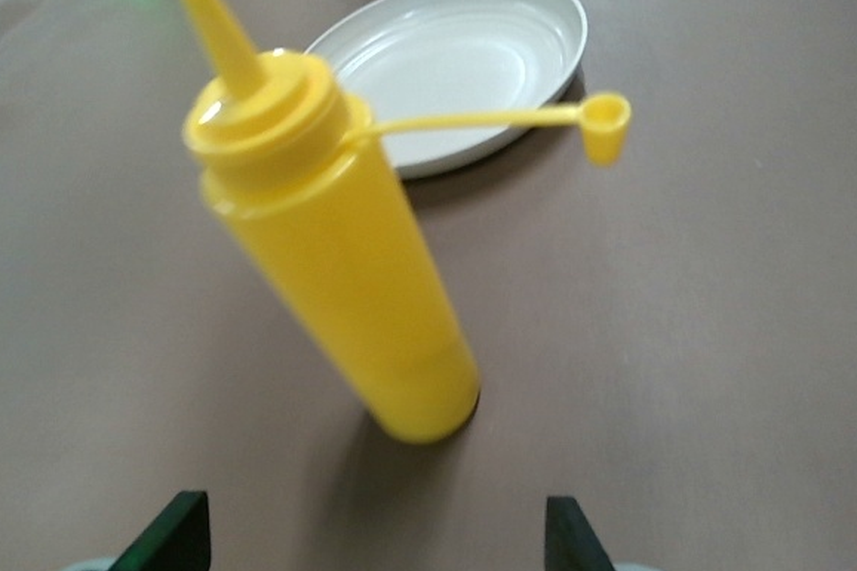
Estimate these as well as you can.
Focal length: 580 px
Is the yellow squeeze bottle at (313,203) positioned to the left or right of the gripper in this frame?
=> Going by the photo, left.
